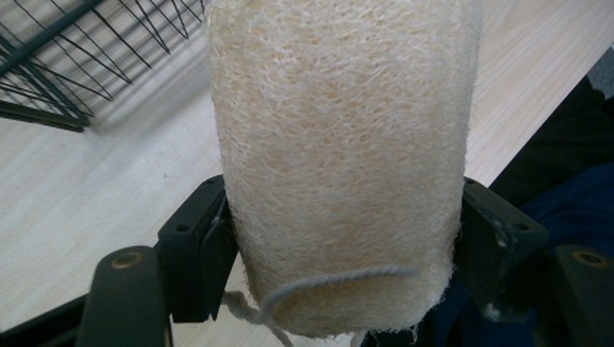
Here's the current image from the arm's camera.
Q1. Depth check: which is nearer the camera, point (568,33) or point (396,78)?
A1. Point (568,33) and point (396,78) differ in depth, and the closer of them is point (396,78).

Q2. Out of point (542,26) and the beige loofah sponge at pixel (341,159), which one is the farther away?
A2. Between point (542,26) and the beige loofah sponge at pixel (341,159), the more distant from the lens is point (542,26).

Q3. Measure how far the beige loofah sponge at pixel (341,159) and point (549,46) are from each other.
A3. The vector from the beige loofah sponge at pixel (341,159) to point (549,46) has a length of 26.3 centimeters.

